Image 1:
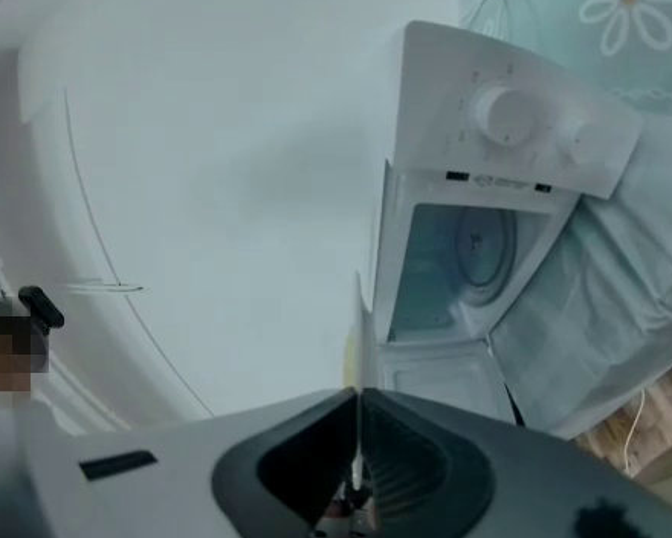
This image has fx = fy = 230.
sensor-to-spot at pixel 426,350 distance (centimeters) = 39
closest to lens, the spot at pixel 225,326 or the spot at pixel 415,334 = spot at pixel 415,334
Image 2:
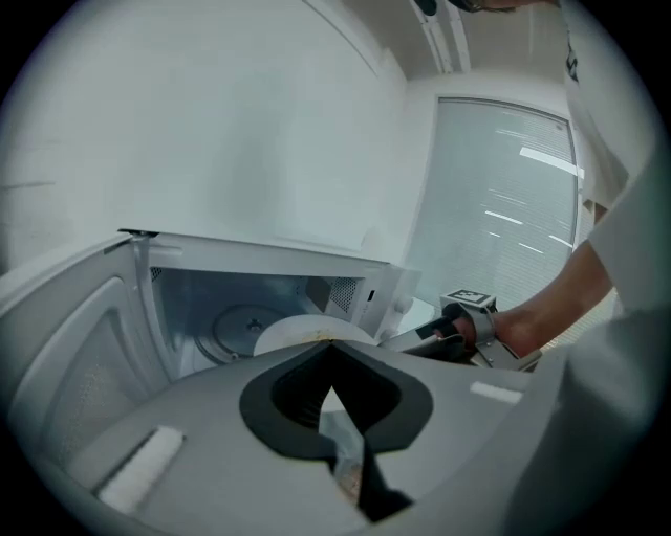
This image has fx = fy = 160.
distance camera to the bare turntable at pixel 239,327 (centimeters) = 29
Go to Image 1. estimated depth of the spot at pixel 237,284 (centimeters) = 86
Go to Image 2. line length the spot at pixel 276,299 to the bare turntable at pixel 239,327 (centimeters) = 16
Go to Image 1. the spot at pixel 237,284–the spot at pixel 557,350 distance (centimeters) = 93
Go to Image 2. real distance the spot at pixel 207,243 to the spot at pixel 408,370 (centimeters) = 17
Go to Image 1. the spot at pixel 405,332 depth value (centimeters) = 41
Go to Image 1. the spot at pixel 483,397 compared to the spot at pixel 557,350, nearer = spot at pixel 557,350
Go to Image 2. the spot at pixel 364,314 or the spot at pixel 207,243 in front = spot at pixel 207,243
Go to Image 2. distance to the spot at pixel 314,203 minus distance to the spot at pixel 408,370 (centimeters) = 66
